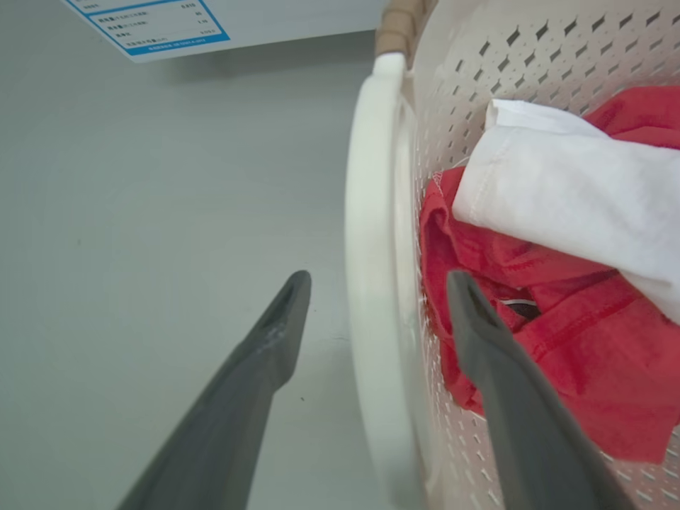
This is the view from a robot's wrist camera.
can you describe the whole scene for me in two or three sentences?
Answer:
a gripper's two dark fingers are on either side of the pale rim of a perforated basket. red and white fabric lies inside the basket, and a plain grey-green surface fills the left side. at the top left there's part of a white object with a blue and white label.
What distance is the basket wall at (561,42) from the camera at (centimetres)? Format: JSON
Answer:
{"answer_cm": 14.5}
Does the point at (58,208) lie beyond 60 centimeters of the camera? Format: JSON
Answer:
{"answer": false}
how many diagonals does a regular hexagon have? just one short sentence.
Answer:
a regular hexagon has nine diagonals.
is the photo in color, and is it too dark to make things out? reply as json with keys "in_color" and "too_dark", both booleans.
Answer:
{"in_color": true, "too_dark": false}
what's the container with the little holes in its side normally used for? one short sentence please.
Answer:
it's normally used for holding laundry or other household items.
